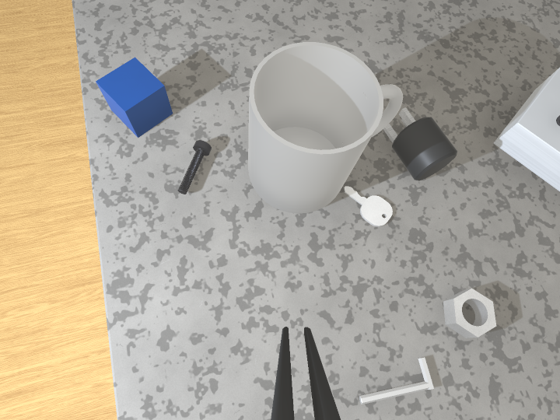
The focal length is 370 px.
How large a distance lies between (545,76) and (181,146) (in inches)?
15.55

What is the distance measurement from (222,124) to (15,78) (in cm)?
110.3

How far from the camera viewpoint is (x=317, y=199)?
300mm

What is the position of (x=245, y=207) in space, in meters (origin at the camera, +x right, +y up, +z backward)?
(-0.030, 0.002, -0.322)

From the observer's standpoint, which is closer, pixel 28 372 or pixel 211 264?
pixel 211 264

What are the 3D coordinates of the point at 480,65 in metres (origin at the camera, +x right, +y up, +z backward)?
(0.217, 0.156, -0.404)

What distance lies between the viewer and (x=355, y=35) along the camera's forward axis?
1.326 ft

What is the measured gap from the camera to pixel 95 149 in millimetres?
329

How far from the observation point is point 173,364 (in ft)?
0.898

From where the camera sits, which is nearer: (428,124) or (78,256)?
(428,124)

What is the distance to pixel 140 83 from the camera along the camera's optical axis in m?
0.311

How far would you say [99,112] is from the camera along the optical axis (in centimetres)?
34.3

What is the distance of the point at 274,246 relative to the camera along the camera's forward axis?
312 millimetres

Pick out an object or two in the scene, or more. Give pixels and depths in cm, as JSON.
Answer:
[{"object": "bolt", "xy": [194, 164], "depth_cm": 32.1}, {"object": "cube", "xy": [135, 96], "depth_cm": 30.6}, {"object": "mug", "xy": [313, 117], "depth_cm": 33.3}, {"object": "plug", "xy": [421, 145], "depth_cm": 31.5}, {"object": "hex key", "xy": [403, 389], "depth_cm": 27.6}, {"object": "nut", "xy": [479, 309], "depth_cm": 30.0}]

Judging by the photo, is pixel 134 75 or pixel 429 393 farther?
pixel 134 75

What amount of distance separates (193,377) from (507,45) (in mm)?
466

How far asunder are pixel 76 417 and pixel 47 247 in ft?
1.336

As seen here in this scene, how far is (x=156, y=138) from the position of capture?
0.339m
